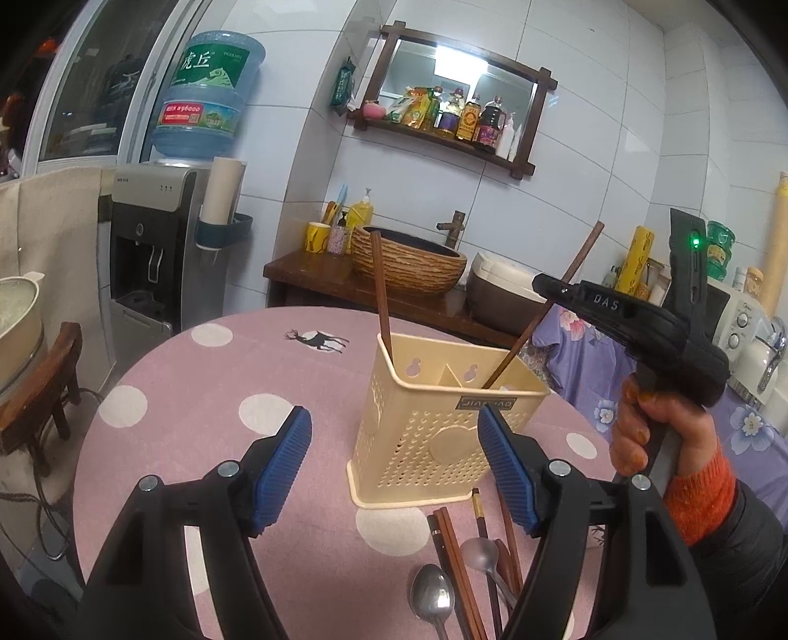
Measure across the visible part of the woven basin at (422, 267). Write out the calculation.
Physical span: about 33.6 cm
Opposite edges: (351, 249), (460, 276)
Span in the image = sqrt((460 - 351)^2 + (276 - 249)^2) = 112 px
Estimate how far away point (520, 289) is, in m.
0.76
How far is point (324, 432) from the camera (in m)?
0.32
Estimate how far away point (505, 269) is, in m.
0.76
